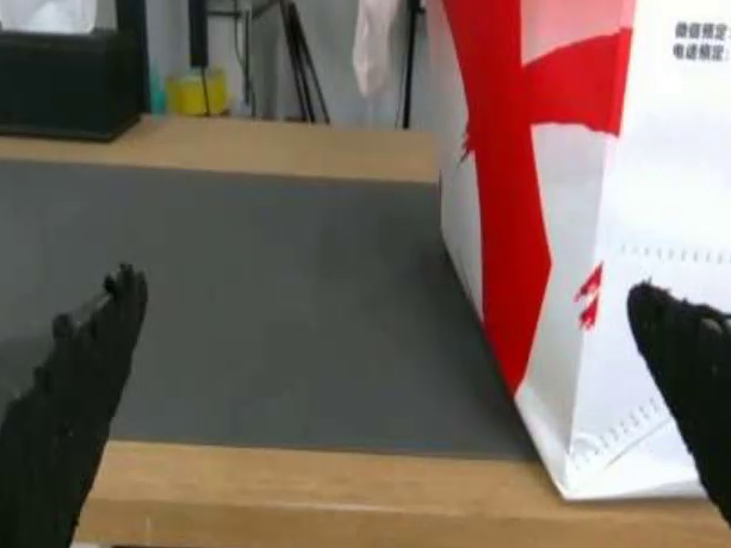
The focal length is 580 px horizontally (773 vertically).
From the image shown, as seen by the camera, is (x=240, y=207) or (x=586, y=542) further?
(x=240, y=207)

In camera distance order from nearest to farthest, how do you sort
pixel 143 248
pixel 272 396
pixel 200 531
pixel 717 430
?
pixel 717 430
pixel 200 531
pixel 272 396
pixel 143 248

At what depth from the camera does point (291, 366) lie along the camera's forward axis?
1.146 ft

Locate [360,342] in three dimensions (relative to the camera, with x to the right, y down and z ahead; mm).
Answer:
(-4, 33, 378)

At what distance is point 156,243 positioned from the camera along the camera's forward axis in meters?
0.474

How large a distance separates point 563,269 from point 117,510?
0.703 ft

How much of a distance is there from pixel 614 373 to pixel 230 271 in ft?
0.941

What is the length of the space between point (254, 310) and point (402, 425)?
137mm

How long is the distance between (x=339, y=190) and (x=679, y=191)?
0.422 m

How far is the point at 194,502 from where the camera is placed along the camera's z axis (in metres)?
0.258

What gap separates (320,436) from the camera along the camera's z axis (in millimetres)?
301

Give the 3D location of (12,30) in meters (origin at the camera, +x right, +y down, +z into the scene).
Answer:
(-0.414, -0.214, 0.660)

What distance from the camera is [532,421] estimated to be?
28.3cm

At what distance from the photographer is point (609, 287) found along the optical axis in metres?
0.245

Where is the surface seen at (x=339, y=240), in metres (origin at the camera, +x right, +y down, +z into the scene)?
(-0.024, -0.022, 0.513)

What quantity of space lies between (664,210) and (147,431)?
9.86 inches

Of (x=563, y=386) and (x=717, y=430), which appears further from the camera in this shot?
(x=563, y=386)

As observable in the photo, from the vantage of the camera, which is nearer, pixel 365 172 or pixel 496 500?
pixel 496 500

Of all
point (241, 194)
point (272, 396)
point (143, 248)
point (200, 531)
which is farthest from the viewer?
point (241, 194)

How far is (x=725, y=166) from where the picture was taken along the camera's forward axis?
0.231m

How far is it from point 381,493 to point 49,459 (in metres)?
0.205

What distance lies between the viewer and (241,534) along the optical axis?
10.33 inches

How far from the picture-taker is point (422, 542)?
0.270 metres
